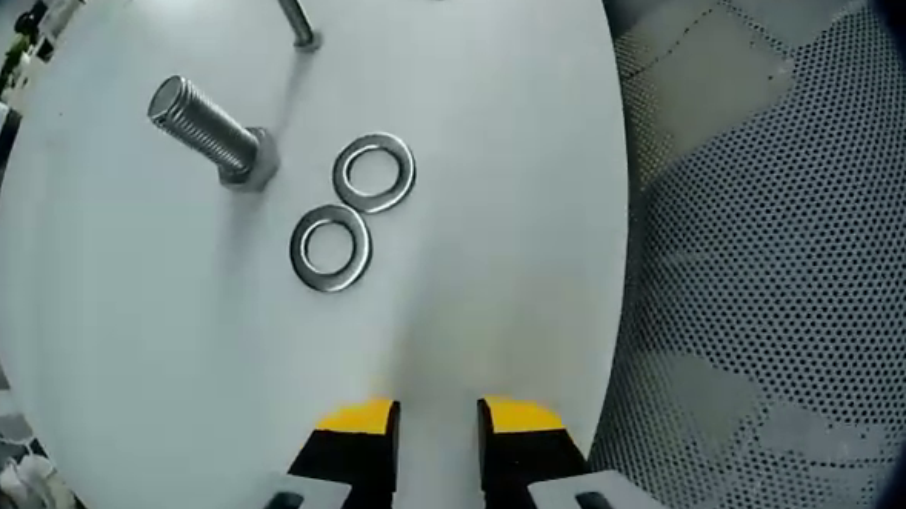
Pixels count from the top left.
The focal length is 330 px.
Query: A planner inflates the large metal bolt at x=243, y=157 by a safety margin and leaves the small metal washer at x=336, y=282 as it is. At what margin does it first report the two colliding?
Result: 1 in
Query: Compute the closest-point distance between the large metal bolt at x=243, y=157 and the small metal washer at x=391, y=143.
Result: 1 in
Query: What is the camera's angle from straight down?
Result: 7 degrees
